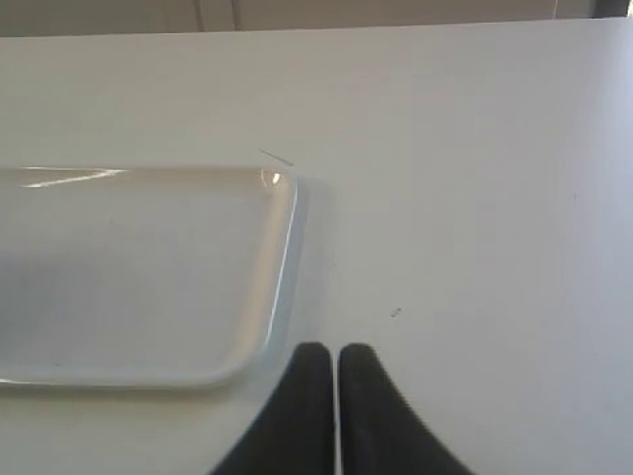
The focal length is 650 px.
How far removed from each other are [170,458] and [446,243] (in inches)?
7.40

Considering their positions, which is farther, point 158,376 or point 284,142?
point 284,142

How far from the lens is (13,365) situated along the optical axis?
0.312m

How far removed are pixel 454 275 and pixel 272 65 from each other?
30.9 centimetres

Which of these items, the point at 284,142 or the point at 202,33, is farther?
the point at 202,33

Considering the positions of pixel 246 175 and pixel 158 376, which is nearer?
pixel 158 376

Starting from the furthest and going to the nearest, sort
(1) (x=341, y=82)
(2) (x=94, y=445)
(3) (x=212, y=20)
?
(3) (x=212, y=20) → (1) (x=341, y=82) → (2) (x=94, y=445)

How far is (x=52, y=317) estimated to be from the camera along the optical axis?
0.337m

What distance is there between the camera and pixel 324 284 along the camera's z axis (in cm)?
34.9

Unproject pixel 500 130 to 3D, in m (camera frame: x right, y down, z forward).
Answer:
(0.133, -0.077, 0.470)

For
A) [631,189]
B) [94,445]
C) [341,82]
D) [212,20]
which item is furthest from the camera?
[212,20]

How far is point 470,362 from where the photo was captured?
0.303 m

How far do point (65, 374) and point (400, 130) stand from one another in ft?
0.929

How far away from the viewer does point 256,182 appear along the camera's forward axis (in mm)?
428

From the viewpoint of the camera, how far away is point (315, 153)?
45.6 centimetres

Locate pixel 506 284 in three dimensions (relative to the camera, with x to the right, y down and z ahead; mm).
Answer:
(99, 25, 343)

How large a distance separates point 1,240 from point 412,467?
36.9 cm

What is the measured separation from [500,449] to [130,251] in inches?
8.84

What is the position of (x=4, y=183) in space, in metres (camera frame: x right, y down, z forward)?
(-0.207, -0.036, 0.439)

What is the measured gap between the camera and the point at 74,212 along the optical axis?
40.9 centimetres

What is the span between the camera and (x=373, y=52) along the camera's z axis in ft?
1.946

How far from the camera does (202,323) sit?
33.0cm

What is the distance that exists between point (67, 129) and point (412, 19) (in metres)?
0.422
